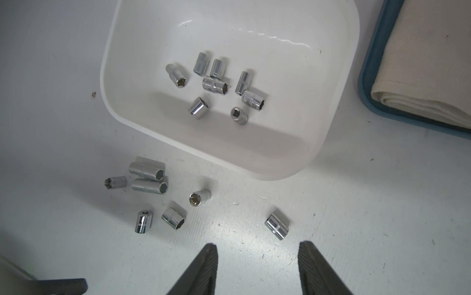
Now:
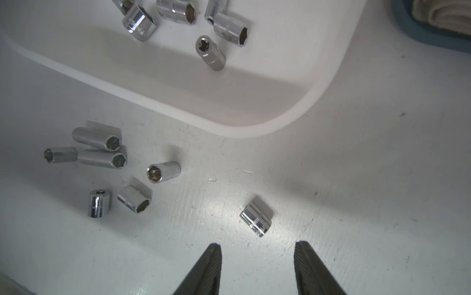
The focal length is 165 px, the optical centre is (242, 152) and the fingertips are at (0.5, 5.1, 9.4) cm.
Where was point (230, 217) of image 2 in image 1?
[249, 233]
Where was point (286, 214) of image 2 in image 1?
[292, 230]
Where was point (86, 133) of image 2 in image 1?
[140, 167]
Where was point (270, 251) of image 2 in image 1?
[281, 261]
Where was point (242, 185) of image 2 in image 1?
[259, 208]
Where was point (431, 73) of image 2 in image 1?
[388, 133]
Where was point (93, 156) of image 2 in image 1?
[144, 184]
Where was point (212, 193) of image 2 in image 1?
[235, 214]
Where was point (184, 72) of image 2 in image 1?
[217, 125]
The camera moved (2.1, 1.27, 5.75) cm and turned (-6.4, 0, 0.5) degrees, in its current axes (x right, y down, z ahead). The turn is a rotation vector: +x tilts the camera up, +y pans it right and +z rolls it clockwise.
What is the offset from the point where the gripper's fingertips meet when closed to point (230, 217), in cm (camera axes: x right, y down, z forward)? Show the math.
Same point in image 1: (249, 233)
Lens distortion: small
With the camera's turn undone = (249, 233) rotated by (6.4, 0, -0.5) degrees = (249, 211)
Shift in x = 249 − 230 = 19 px
Pixels from centre = 249 − 242 = 7 px
Depth = (focal length × move right − pixels from centre × move ahead) / shift = (165 × 2.1 − 7 × 5.75) / 19 = (346.5 − 40.25) / 19 = 306.25 / 19 = 16.1 cm
Right of the camera ≈ -1.2 cm
Down from the camera ≈ 5.9 cm
Offset = (right, down, depth) − fingertips = (-1.2, 5.9, 16.1) − (0.5, 5.1, 9.4) = (-1.7, 0.8, 6.7) cm
Between the fingers? no
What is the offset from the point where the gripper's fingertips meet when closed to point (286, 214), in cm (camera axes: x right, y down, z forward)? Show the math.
Same point in image 1: (292, 230)
Lens distortion: small
With the camera's turn undone = (292, 230) rotated by (6.4, 0, -0.5) degrees = (290, 208)
Shift in y = 208 − 214 = -6 px, too small to triangulate
Estimated depth ≈ 14.7 cm
Right of the camera ≈ 3.9 cm
Down from the camera ≈ 5.2 cm
Offset = (right, down, depth) − fingertips = (3.9, 5.2, 14.7) − (0.5, 5.1, 9.4) = (3.4, 0.1, 5.3) cm
Between the fingers? no
